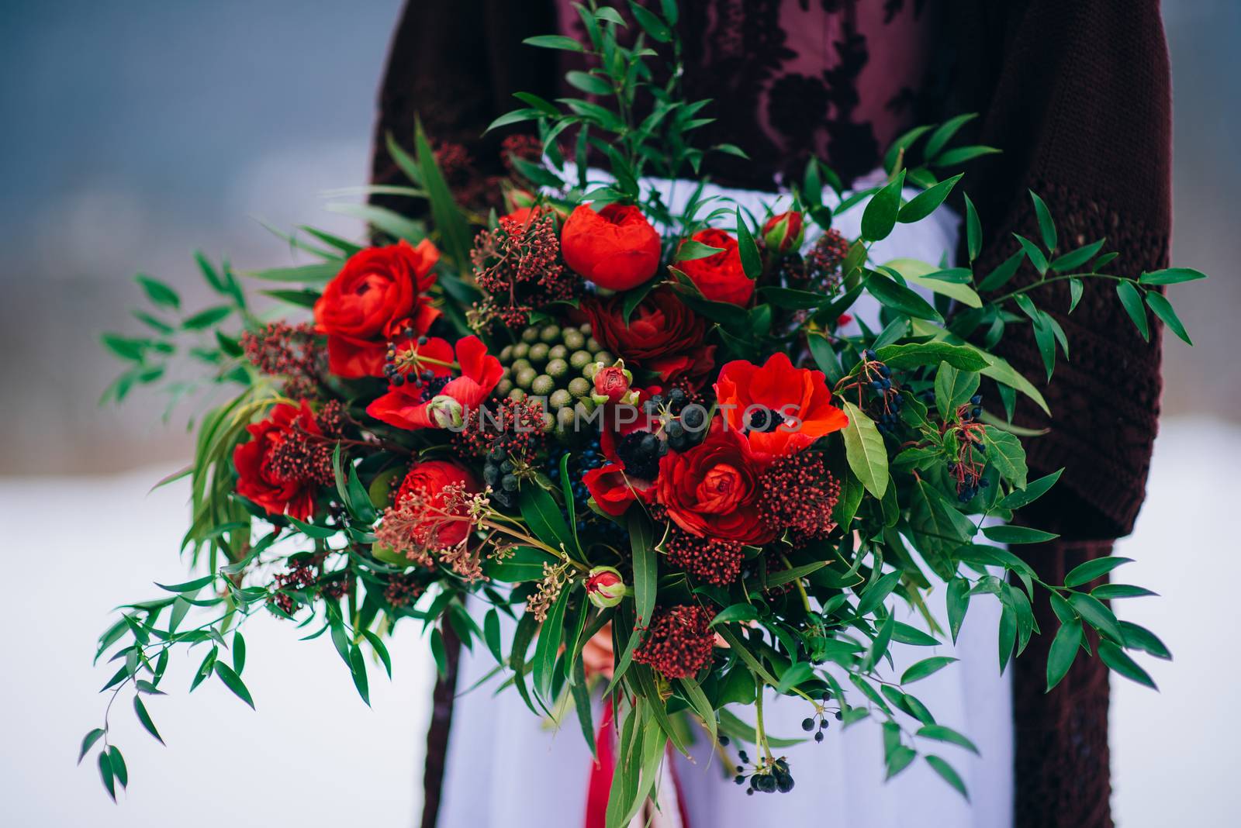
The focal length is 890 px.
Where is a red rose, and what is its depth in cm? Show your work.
Location: (375, 305)
Edge pixels: (328, 368), (426, 239)
Span in the image = sqrt((426 - 328)**2 + (368 - 239)**2) = 162 px
Real span ~ 8.9 cm
Depth = focal length * real span / span in the image = 890 * 8.9 / 162 = 48.9 cm
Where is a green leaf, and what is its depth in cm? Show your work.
Location: (643, 567)
Edge pixels: (639, 509), (647, 625)
Span in the image = sqrt((647 - 639)**2 + (625 - 509)**2) = 116 px
Real span ~ 5.4 cm
Depth = focal length * real span / span in the image = 890 * 5.4 / 116 = 41.4 cm
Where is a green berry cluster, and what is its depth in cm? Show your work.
Location: (554, 370)
Edge pixels: (500, 356), (593, 382)
Span in the image = sqrt((593 - 500)**2 + (382 - 356)**2) = 97 px
Real span ~ 4.9 cm
Depth = focal length * real span / span in the image = 890 * 4.9 / 97 = 45.0 cm
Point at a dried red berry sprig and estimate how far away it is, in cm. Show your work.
Location: (519, 271)
Edge pixels: (484, 330), (550, 215)
Span in the image = sqrt((550 - 484)**2 + (330 - 215)**2) = 133 px
Real span ~ 6.9 cm
Depth = focal length * real span / span in the image = 890 * 6.9 / 133 = 46.2 cm
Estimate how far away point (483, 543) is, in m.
0.44
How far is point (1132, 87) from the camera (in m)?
0.54
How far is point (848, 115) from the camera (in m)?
0.63
